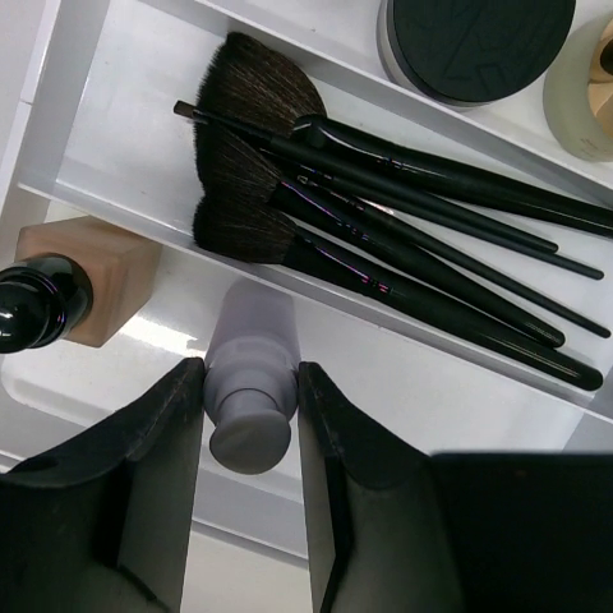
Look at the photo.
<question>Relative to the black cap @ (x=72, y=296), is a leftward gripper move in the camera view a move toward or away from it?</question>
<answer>toward</answer>
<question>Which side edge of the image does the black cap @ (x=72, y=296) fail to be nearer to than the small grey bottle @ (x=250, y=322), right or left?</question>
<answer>right</answer>
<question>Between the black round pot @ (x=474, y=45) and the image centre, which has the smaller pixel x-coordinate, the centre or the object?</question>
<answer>the centre</answer>
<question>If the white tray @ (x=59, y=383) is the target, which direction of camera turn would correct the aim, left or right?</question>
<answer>left</answer>
